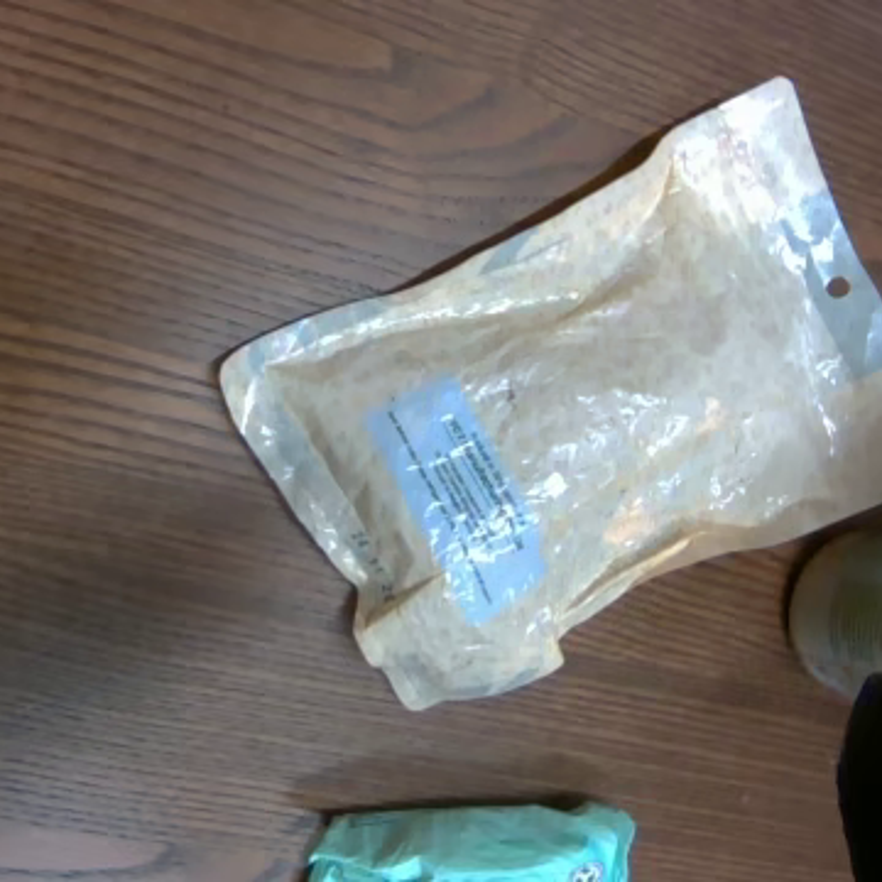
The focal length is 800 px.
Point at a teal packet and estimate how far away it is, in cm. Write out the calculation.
Position in the image: (525, 844)
Edges: (319, 842), (630, 842)
Span in the image = 630 − 319 = 311 px
Actual span ≈ 11.3 cm
Depth = focal length × actual span ÷ span in the image = 800 × 11.3 ÷ 311 = 29.1 cm
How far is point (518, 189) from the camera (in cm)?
28.5
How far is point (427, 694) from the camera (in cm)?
27.8
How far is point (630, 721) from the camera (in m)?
0.31
